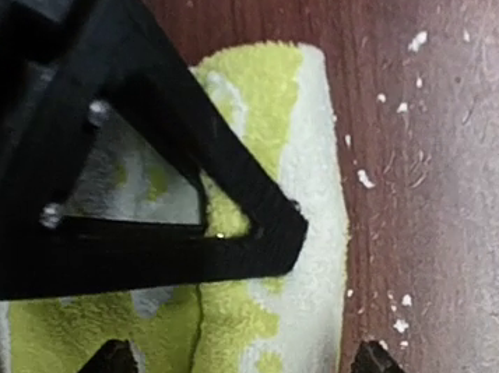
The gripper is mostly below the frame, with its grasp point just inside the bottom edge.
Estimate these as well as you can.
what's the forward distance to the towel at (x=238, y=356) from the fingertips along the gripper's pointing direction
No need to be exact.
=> ~1 centimetre
